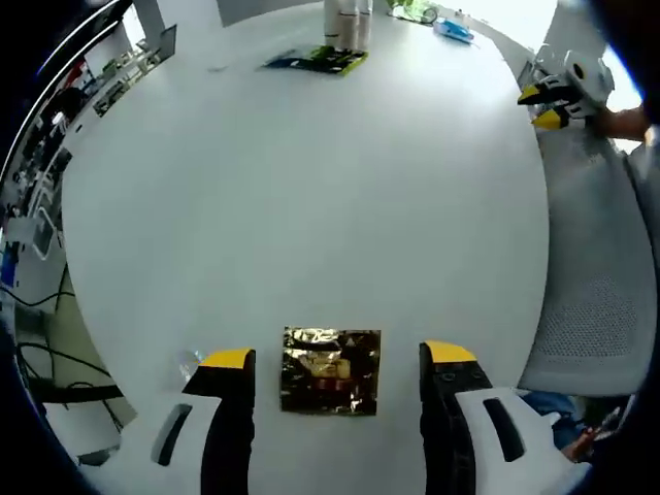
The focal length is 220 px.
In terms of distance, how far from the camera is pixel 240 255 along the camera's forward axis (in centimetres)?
15.4

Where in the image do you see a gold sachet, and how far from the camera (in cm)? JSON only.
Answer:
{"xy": [330, 370], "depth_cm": 12.8}

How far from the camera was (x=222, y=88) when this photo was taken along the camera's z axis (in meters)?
0.239

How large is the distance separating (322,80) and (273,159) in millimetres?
156

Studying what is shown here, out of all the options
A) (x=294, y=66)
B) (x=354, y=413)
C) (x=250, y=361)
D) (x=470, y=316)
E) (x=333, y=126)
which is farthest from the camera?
(x=294, y=66)

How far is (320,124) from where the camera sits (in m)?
0.199

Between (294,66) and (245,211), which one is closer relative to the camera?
(245,211)

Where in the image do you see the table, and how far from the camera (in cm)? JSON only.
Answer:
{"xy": [309, 196], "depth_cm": 17.0}

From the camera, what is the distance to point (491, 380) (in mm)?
122

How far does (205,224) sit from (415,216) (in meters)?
0.174

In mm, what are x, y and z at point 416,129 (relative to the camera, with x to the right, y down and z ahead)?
(89, -128, 201)

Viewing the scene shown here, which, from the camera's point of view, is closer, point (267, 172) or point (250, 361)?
point (250, 361)

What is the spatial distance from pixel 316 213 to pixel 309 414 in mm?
148

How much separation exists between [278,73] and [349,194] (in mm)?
248

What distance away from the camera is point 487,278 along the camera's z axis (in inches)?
5.90

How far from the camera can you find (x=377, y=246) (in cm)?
15.7

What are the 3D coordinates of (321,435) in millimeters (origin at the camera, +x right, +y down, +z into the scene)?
(-9, 133, 112)

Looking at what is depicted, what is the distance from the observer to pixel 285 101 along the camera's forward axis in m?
0.215

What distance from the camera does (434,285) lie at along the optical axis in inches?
5.85
